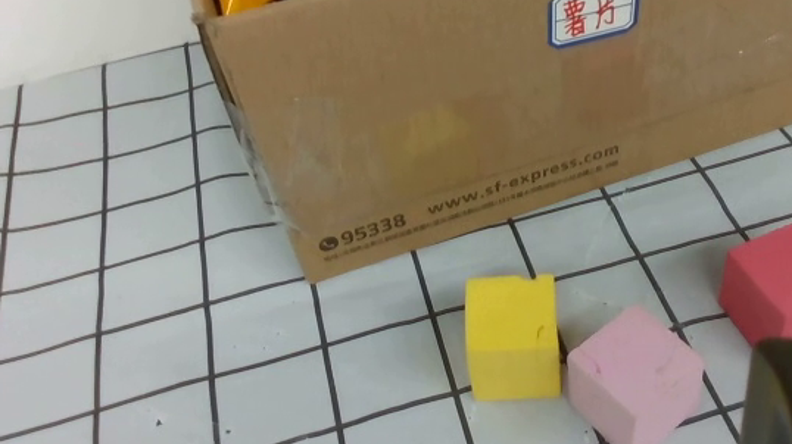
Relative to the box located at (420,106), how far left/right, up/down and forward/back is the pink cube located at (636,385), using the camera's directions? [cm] 8.0cm to the right / 10.4cm down / 3.2cm back
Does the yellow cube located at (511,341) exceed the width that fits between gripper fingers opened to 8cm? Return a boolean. False
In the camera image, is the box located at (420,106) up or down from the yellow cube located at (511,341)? Up
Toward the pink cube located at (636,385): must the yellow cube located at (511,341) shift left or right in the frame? Right
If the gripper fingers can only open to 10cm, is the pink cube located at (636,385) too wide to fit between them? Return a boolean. False
